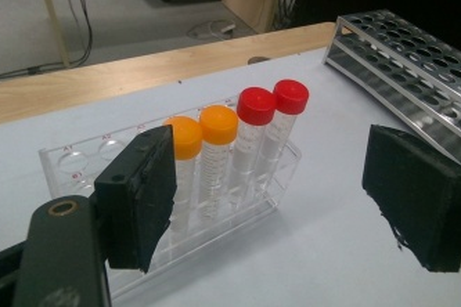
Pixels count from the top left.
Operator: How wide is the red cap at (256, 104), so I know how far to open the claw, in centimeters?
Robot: 2 centimeters
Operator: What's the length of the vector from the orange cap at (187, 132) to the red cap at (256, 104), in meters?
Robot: 0.04 meters
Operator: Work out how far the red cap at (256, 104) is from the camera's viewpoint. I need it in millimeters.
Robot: 160 millimeters
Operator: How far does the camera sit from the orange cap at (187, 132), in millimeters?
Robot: 146 millimeters
